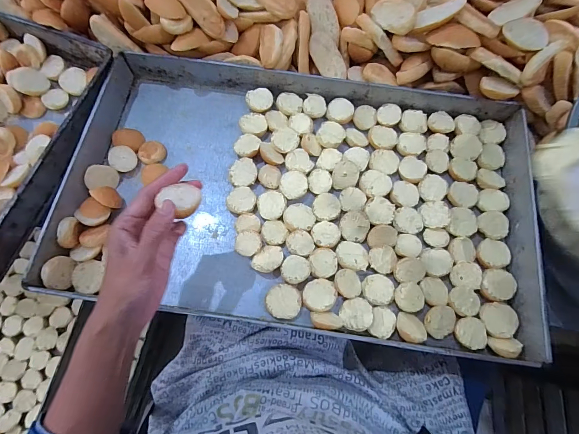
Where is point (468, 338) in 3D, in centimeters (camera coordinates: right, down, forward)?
(22.3, 15.1, 40.2)

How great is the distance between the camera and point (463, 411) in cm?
40.0

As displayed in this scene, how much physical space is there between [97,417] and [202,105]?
0.431 m

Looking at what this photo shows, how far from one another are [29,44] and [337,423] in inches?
26.58

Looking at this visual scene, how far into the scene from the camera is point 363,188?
1.545 feet

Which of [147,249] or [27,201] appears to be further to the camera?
[27,201]

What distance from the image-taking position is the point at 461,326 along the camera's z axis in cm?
40.9

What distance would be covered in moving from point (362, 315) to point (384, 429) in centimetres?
12.5

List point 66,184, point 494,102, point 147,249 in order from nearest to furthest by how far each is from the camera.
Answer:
point 147,249 → point 66,184 → point 494,102

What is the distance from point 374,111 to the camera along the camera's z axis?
51.0 cm

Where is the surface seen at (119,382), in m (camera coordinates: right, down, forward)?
(-0.161, 0.157, 0.306)

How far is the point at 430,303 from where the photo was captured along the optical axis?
0.421m

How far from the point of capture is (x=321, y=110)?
505 mm

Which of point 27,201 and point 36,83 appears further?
point 36,83

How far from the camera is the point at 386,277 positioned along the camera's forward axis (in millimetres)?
434

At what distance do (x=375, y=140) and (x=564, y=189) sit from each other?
0.283m

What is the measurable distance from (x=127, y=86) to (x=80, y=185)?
0.603ft

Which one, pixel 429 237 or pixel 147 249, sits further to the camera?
pixel 429 237

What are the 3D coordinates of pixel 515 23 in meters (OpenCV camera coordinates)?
(0.306, -0.263, 0.437)

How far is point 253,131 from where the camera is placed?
1.617ft

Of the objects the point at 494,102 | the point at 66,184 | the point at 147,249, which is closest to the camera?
the point at 147,249

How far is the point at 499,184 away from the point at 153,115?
541 millimetres

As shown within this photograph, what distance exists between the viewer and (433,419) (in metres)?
0.408
